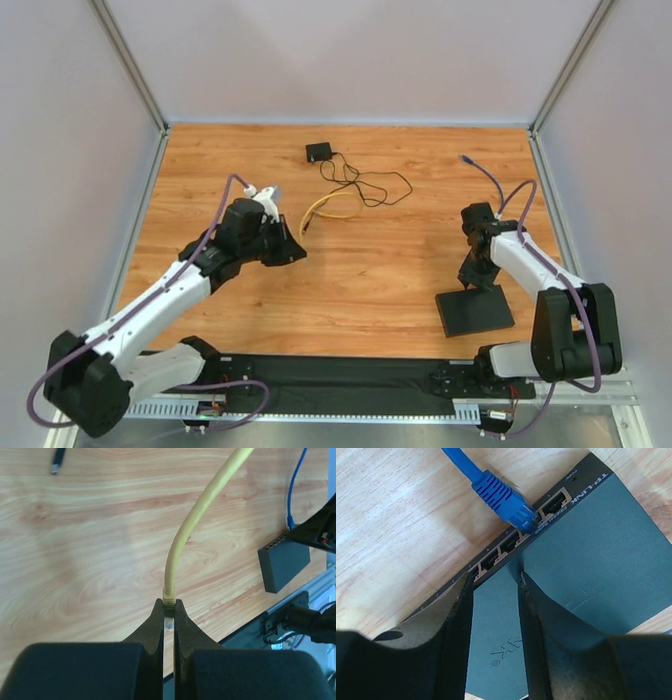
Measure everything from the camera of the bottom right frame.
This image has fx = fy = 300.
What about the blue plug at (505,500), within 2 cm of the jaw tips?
no
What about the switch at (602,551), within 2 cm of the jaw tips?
no
